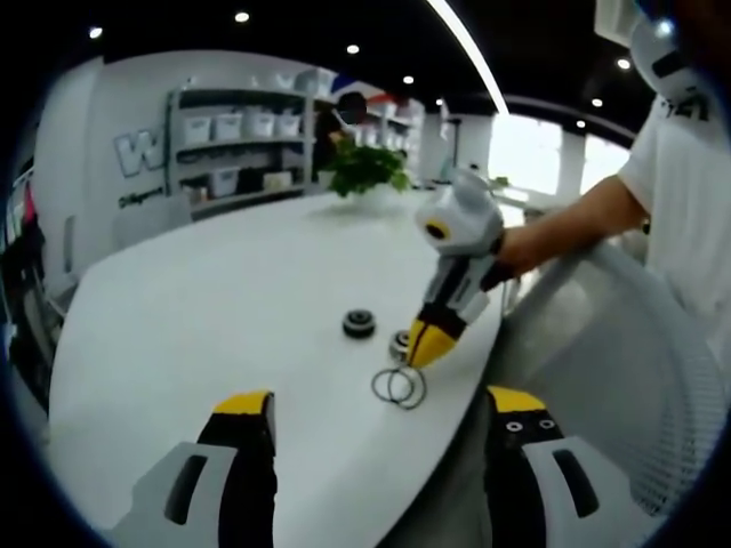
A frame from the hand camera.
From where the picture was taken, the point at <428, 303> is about 9.9 inches away.
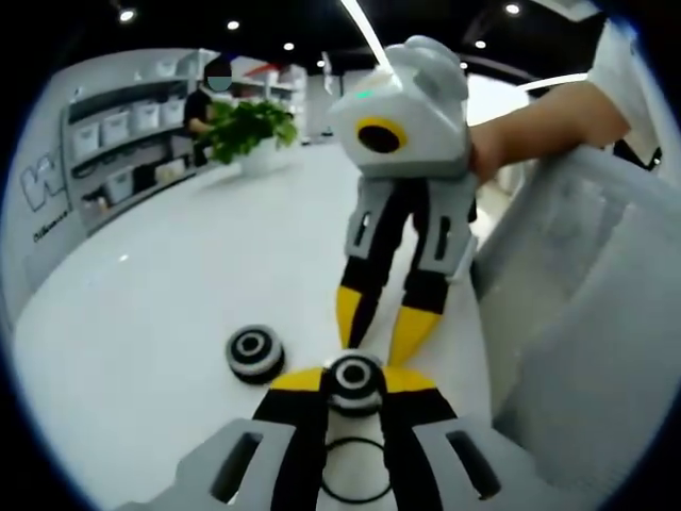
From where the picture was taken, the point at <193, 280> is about 8.9 inches away.
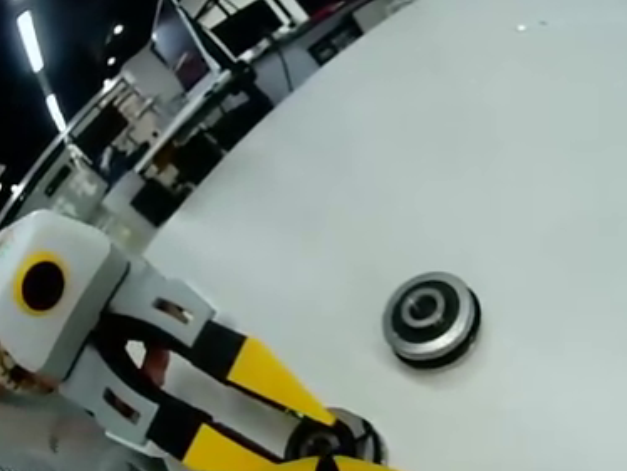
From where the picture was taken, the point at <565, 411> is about 3.6 inches away.
